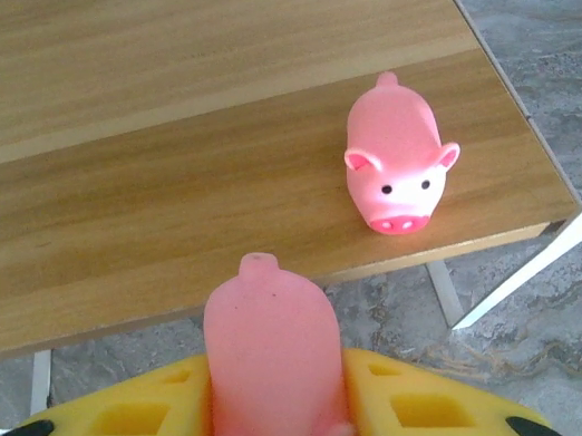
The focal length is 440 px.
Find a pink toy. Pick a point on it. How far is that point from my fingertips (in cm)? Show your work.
Where the fingertips would meet: pixel (279, 372), depth ~ 9.3 cm
Pink toy: pixel (398, 162), depth ~ 12.7 cm
Forward = object depth - fingertip depth = 12.7 - 9.3 = 3.4 cm
Right of the fingertips ~ 3.5 cm
Down from the fingertips ~ -4.9 cm
Distance = sqrt(forward**2 + right**2 + down**2) = sqrt(3.4**2 + 3.5**2 + (-4.9)**2) = 6.9 cm
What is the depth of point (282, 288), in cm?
8.1
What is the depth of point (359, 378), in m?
0.076
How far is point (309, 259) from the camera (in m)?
0.144
